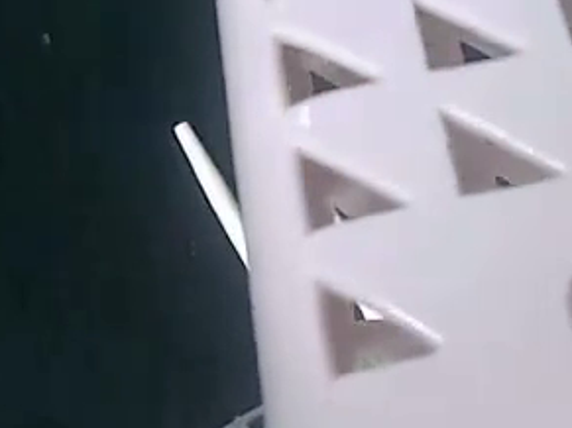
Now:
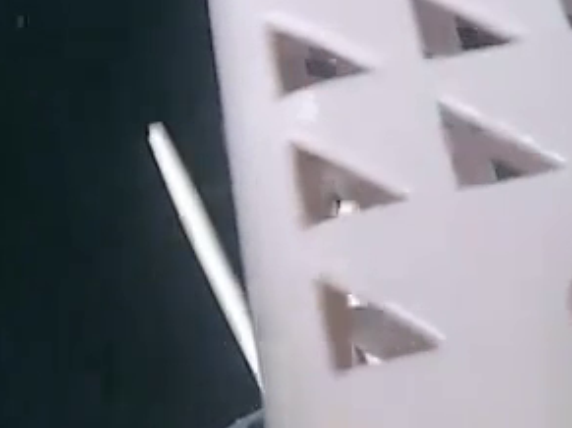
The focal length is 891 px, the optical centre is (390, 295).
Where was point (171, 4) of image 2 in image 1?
[187, 3]
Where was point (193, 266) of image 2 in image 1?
[229, 262]
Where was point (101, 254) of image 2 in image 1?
[138, 259]
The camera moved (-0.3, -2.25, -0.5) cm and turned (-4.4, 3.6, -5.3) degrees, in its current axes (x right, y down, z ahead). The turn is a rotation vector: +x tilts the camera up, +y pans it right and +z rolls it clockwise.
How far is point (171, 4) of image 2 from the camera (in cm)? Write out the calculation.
Match in image 1: (187, 3)
Lens distortion: small
Without the rotation = (187, 3) rotated by (4.4, -3.6, 5.3) degrees = (153, -101)
Parallax in y = -101 − 4 = -105 px
Pixels from centre = -101 − 295 = -396 px
Depth = (focal length × move down − pixels from centre × move ahead) ÷ parallax = (891 × (-2.25) − (-396) × (-0.5)) ÷ (-105) = (-2004.75 − 198) ÷ (-105) = -2202.75 ÷ (-105) = 21.0 cm
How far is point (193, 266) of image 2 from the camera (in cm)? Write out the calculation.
Match in image 1: (229, 262)
Lens distortion: small
Without the rotation = (229, 262) rotated by (4.4, -3.6, 5.3) degrees = (176, 175)
Parallax in y = 175 − 266 = -91 px
Pixels from centre = 175 − 295 = -120 px
Depth = (focal length × move down − pixels from centre × move ahead) ÷ parallax = (891 × (-2.25) − (-120) × (-0.5)) ÷ (-91) = (-2004.75 − 60) ÷ (-91) = -2064.75 ÷ (-91) = 22.7 cm
